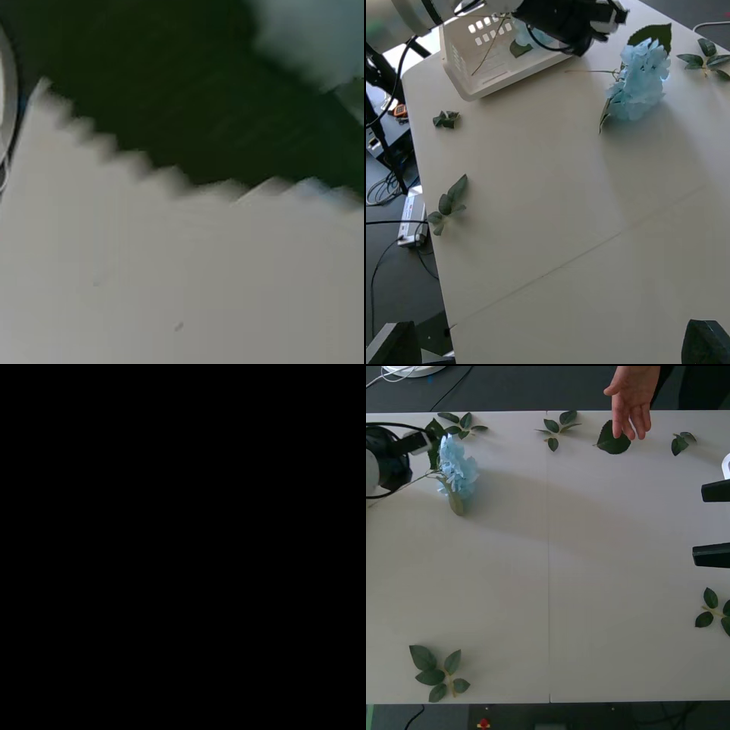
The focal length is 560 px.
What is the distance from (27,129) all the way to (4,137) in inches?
53.08

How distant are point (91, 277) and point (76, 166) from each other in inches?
2.28

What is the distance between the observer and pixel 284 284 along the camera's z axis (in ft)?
0.711

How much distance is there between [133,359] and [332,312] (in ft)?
0.363

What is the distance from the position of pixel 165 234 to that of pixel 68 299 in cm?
8.0

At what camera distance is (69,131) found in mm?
294

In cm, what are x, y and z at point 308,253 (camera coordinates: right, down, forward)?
(4.8, 2.7, 21.0)

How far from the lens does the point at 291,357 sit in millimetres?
215

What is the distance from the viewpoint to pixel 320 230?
206 mm

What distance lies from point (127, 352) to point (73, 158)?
103mm

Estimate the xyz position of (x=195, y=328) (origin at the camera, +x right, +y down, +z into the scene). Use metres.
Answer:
(0.006, 0.065, 0.245)

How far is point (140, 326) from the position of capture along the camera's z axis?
267 mm

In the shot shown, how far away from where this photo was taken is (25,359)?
0.325m

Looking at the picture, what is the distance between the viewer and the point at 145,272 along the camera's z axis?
26.3cm

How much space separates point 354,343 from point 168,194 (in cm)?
10.3

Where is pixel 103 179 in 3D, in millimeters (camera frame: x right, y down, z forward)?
(-39, -1, 279)

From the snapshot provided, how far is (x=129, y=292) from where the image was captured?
0.889 ft

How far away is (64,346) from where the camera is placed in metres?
0.303
